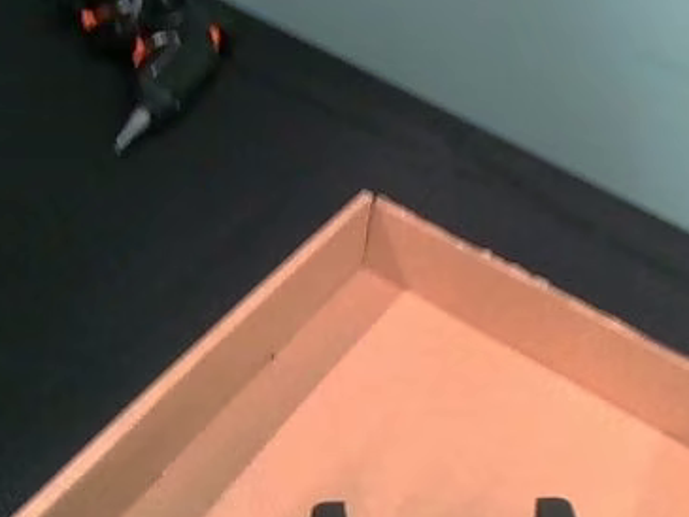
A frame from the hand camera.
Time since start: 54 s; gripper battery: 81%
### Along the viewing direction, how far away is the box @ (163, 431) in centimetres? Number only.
24.4

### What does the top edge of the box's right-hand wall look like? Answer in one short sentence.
It looks slightly rough and uneven, with small ragged bits along it.

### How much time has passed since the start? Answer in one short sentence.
54 seconds have passed since the start.

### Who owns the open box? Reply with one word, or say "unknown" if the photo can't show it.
Unknown

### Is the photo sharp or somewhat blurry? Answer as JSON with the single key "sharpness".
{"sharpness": "somewhat blurry"}

